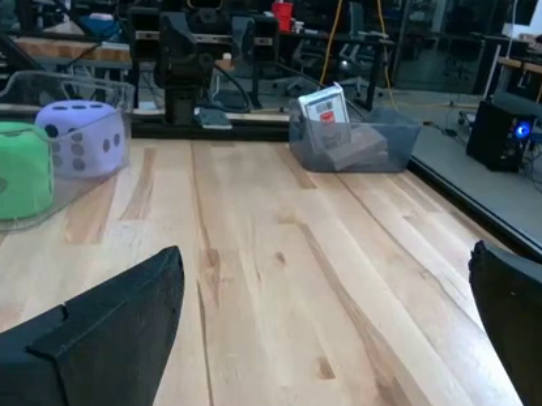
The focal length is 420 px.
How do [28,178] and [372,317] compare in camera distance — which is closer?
[372,317]

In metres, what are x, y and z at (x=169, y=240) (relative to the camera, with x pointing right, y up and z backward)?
(-0.103, -0.038, -0.441)

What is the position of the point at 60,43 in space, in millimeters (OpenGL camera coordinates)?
(-757, 576, -1567)

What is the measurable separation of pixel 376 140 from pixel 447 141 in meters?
3.571

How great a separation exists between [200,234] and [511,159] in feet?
11.101

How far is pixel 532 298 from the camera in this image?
0.081m

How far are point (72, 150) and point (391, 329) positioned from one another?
0.396 m

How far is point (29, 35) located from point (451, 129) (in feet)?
11.891

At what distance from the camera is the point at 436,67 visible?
4.909 meters

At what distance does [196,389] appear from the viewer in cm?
28.4

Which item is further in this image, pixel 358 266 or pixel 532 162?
pixel 532 162

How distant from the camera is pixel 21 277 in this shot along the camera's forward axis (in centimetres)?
37.2

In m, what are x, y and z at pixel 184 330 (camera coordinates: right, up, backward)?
(-0.066, -0.098, -0.332)

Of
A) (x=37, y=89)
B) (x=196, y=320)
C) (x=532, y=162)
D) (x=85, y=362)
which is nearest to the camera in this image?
(x=85, y=362)

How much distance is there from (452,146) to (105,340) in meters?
4.080

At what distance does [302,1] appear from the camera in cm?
389.1

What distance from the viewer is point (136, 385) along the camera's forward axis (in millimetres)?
83

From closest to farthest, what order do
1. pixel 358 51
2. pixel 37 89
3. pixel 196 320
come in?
pixel 196 320 < pixel 37 89 < pixel 358 51

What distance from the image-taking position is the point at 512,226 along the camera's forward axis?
504 millimetres

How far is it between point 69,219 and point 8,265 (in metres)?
0.088

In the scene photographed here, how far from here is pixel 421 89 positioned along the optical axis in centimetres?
500.1

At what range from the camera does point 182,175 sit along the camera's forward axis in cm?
59.1

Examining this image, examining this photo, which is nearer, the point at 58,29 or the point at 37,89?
the point at 37,89
